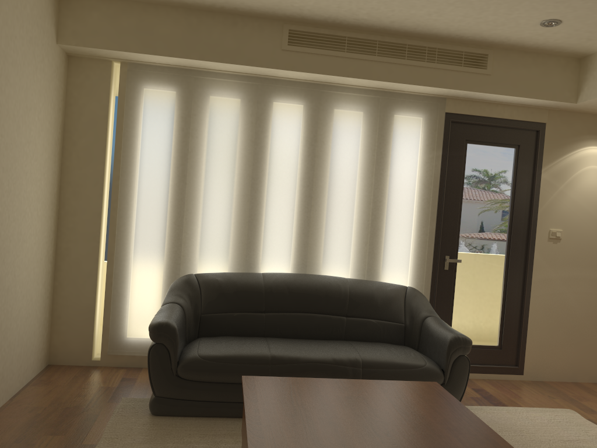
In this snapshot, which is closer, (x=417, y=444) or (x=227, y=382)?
(x=417, y=444)

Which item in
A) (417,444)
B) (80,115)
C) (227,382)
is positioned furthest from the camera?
(80,115)

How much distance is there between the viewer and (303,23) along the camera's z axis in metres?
4.25

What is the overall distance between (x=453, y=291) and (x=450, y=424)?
8.16 ft

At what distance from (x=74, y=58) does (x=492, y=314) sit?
174 inches

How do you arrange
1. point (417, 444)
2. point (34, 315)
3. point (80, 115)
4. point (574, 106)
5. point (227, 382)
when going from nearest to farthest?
point (417, 444) → point (227, 382) → point (34, 315) → point (80, 115) → point (574, 106)

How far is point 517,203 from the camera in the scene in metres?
4.92

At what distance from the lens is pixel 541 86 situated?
15.0 feet

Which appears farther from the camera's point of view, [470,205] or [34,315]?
[470,205]

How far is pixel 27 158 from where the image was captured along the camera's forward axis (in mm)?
3588

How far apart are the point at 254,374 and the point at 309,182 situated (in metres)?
1.80

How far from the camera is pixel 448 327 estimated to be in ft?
13.2

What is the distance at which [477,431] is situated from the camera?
245 cm

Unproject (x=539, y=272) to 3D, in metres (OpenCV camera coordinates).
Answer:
(2.31, 0.46, 4.95)

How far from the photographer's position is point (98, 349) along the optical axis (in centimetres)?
492

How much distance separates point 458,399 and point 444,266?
4.58 feet

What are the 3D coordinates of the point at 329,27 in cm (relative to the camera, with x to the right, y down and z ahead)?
(26, -163, 429)

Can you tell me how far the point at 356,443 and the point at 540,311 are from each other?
3438 millimetres

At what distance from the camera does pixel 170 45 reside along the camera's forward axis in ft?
13.5

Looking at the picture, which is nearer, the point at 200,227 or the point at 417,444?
the point at 417,444

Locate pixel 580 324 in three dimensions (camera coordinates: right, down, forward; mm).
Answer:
(2741, 978, 5027)

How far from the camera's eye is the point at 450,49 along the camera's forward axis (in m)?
4.44

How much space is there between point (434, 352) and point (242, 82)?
273 cm
